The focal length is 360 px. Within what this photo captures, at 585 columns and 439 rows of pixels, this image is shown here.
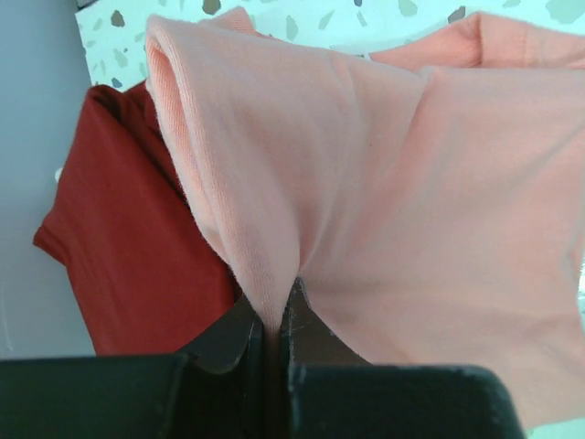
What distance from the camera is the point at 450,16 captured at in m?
0.215

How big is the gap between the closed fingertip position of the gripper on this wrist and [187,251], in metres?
0.082

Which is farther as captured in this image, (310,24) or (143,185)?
(310,24)

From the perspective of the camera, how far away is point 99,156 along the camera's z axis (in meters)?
0.233

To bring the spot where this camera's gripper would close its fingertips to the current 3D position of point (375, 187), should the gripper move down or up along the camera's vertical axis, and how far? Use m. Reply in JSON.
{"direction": "up", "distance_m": 0.043}

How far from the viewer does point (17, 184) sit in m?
0.348

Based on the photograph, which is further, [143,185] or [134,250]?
[134,250]

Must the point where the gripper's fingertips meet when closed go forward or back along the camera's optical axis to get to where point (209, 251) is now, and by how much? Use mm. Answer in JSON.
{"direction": "forward", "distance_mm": 62}

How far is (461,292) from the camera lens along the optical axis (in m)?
0.200

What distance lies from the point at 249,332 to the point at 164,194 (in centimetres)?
15.0

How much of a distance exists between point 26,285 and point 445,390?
43.2 centimetres

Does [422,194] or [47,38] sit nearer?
[422,194]

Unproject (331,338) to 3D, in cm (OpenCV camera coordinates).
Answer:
(0.7, 2.7, 8.1)

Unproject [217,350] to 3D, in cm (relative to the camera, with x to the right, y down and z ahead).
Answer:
(-1.7, 2.6, 7.3)

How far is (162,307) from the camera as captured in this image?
24.5 cm

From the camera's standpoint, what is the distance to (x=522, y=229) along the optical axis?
19.4cm

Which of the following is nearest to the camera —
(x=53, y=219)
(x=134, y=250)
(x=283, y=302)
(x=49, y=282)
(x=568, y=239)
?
(x=283, y=302)

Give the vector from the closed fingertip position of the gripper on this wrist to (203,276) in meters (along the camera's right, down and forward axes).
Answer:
(-0.047, 0.007, 0.058)

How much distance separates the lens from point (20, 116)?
35.0 centimetres

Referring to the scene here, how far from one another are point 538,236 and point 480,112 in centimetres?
7.5

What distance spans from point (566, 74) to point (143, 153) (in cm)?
23.9

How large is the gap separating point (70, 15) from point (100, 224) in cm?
28.7

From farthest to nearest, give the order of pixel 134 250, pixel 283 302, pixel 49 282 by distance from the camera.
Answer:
pixel 49 282 → pixel 134 250 → pixel 283 302

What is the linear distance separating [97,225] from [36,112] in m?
0.188

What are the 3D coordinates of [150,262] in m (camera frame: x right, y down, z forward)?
(-0.099, 0.027, 0.236)

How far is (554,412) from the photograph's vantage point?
193mm

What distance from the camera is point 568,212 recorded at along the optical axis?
0.187 m
